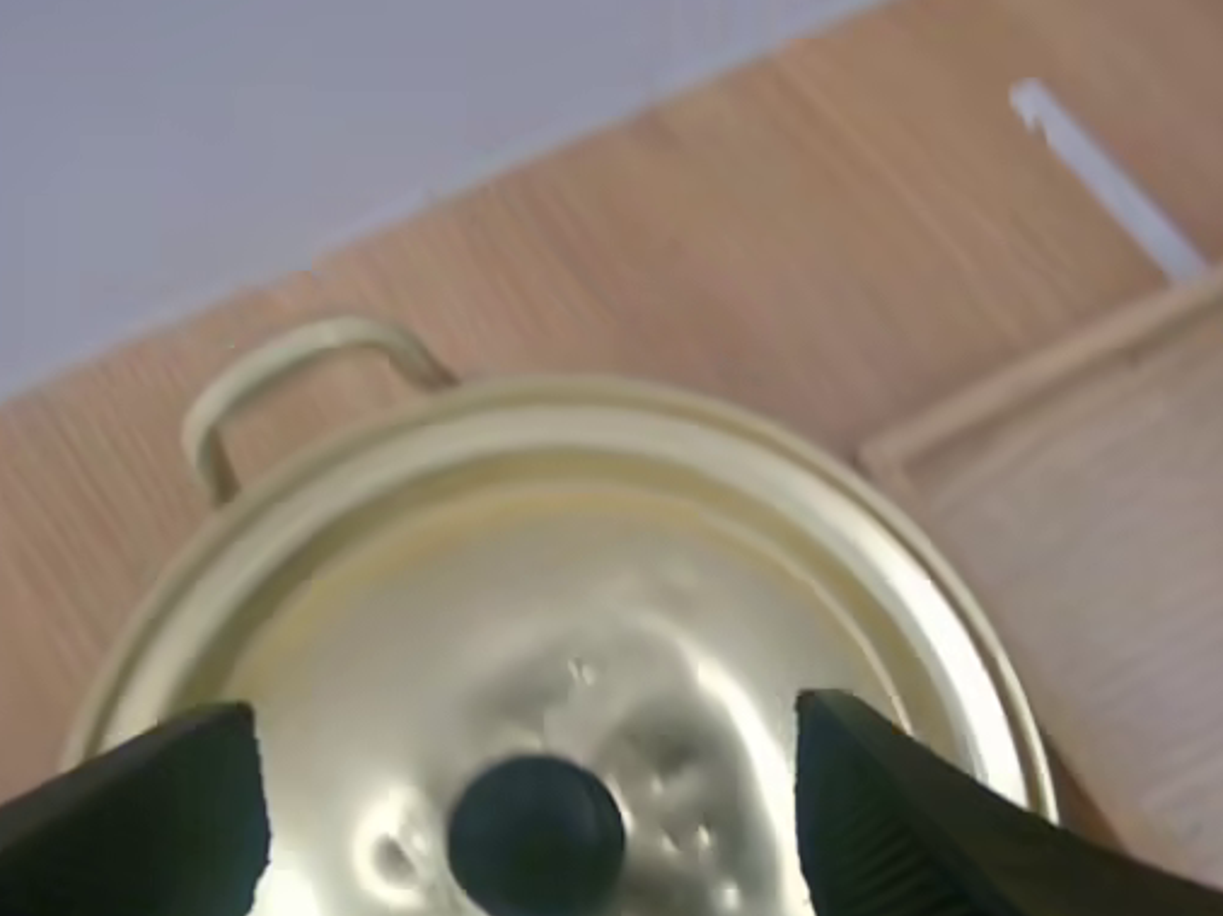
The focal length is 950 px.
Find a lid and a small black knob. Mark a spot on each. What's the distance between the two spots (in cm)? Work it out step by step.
Lid: pixel (520, 624), depth ≈ 17.1 cm
Small black knob: pixel (537, 832), depth ≈ 13.1 cm
Offset in the image plane ≈ 2.6 cm
Depth offset = 17.1 - 13.1 = 4.0 cm
Straight-line distance = √(offset in the image plane² + depth offset²) = √(2.6² + 4.0²) = 4.8 cm
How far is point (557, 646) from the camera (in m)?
0.169
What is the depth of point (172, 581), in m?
0.165
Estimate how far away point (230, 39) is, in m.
0.227
